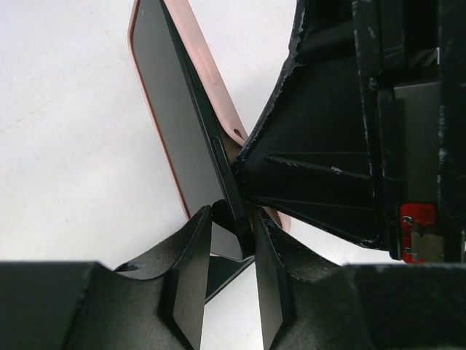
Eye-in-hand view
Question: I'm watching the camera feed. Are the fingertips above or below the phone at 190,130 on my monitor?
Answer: Below

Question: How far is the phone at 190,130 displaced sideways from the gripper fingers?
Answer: Left 0.9 in

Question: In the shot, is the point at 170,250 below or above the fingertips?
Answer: Below

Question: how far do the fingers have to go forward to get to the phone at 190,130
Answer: 1.4 in

